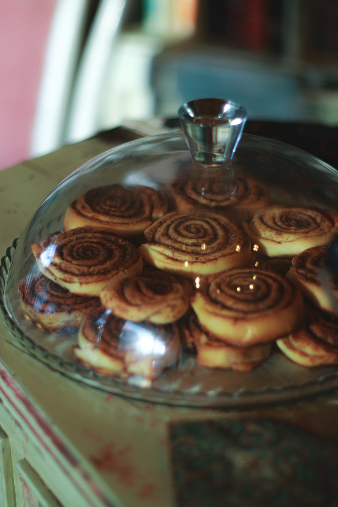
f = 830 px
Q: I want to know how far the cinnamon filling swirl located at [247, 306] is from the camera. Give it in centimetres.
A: Roughly 53.9 centimetres from the viewpoint.
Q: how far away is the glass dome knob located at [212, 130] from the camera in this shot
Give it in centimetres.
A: The glass dome knob located at [212, 130] sits about 59.4 centimetres away.
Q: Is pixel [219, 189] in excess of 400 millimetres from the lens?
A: yes
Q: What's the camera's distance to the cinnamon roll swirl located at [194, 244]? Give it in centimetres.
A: It's about 58.2 centimetres away.
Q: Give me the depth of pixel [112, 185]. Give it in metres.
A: Around 0.649 metres.
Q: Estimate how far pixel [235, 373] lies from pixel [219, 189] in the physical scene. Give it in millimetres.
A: About 147 millimetres.
